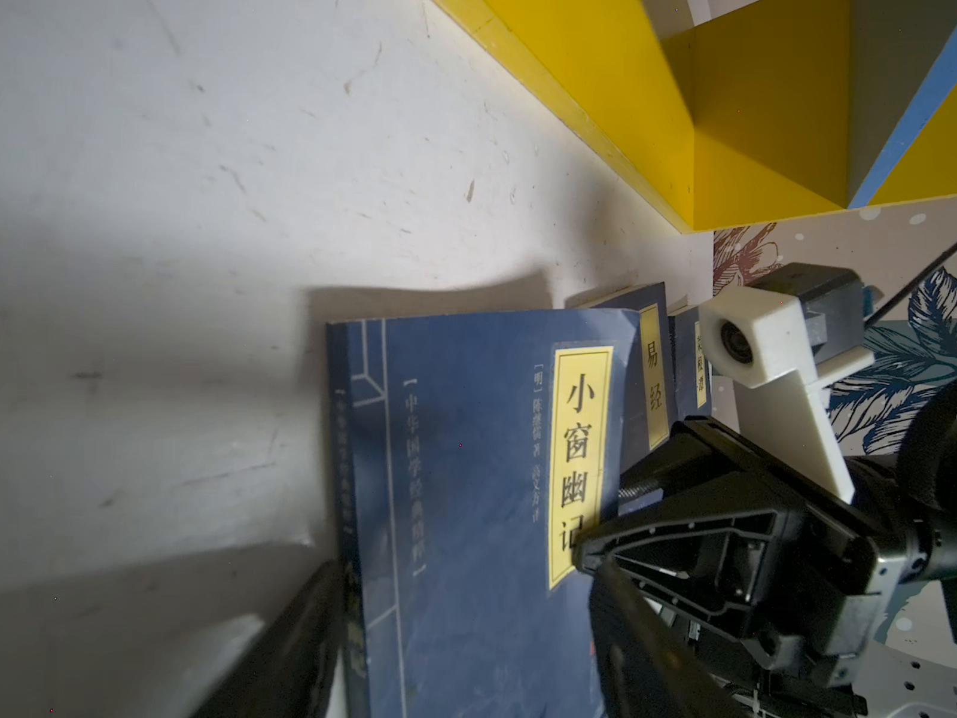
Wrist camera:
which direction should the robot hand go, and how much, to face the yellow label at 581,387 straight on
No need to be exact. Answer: right 48 mm / up 3 mm
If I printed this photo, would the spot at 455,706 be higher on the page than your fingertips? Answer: nope
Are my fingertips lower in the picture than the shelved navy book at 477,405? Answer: yep
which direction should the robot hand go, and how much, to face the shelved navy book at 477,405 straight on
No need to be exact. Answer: right 5 mm / up 19 mm
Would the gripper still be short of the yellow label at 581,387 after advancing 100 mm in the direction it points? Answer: nope
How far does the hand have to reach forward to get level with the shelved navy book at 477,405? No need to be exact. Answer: about 41 mm
